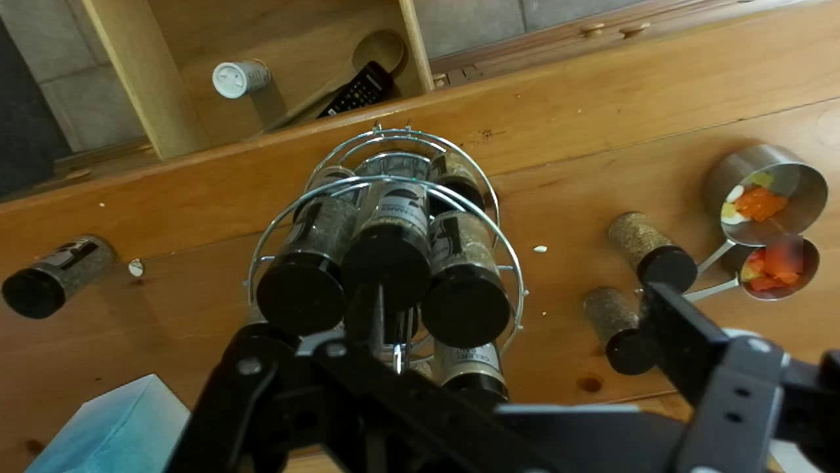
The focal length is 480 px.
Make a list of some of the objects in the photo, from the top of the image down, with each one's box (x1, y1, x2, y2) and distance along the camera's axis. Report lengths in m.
wooden spoon: [266, 30, 405, 131], 0.624 m
white small container: [213, 60, 271, 99], 0.567 m
black remote control: [318, 61, 393, 118], 0.622 m
metal measuring cup: [698, 144, 828, 275], 0.427 m
spice jar: [427, 152, 484, 217], 0.360 m
spice jar: [341, 182, 430, 313], 0.222 m
spice jar: [256, 196, 358, 336], 0.228 m
spice jar: [422, 211, 511, 348], 0.233 m
spice jar: [608, 212, 698, 292], 0.391 m
spice jar: [2, 235, 116, 319], 0.407 m
metal measuring cup: [684, 237, 820, 302], 0.464 m
spice jar: [583, 287, 654, 375], 0.445 m
spice jar: [434, 340, 509, 411], 0.271 m
blue tissue box: [26, 374, 190, 473], 0.502 m

